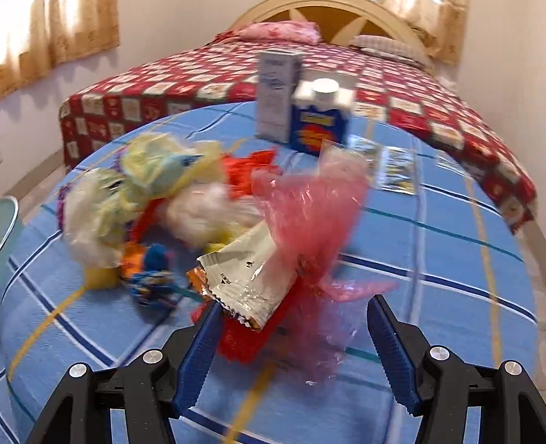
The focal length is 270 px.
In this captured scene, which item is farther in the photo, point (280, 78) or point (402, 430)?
point (280, 78)

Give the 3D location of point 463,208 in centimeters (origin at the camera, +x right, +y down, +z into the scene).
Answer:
(22.5, -1.8, 26.8)

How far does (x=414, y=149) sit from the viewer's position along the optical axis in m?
0.37

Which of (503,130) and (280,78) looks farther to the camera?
(503,130)

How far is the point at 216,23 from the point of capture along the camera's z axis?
2.21 meters

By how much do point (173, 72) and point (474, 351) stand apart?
1.08m

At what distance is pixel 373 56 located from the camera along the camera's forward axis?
5.636 ft

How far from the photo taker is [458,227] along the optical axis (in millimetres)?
246

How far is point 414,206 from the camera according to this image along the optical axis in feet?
0.90

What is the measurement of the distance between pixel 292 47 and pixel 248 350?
1.86 metres

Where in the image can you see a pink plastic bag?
[314,217]

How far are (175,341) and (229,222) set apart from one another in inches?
4.16

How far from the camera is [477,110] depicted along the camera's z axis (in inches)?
74.22

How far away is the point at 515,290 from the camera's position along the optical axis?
0.586 feet

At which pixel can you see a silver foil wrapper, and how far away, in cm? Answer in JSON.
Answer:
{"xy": [248, 279], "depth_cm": 13.7}

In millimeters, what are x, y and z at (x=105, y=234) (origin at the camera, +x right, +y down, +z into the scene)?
(-117, 7, 165)

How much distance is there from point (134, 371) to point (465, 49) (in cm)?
280.2

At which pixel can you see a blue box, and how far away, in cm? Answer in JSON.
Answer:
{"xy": [321, 119], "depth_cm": 32.4}

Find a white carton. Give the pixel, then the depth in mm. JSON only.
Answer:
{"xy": [276, 95], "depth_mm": 341}

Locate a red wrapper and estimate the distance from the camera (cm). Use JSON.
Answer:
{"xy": [243, 341], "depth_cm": 14.1}

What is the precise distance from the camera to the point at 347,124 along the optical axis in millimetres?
318
